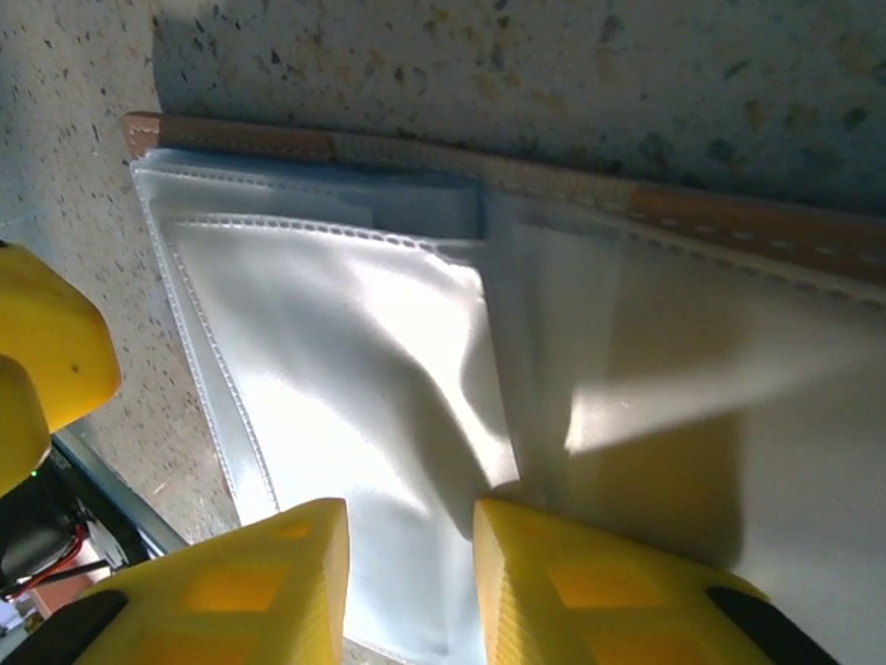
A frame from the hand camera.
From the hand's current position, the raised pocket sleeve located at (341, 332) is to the left.
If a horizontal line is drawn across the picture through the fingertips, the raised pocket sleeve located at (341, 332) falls above it.
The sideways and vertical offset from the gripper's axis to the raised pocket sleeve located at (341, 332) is 1.1 cm to the left and 2.9 cm up.
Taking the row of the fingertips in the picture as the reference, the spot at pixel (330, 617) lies below it.
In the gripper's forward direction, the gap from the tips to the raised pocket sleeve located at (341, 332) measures 1.1 cm.
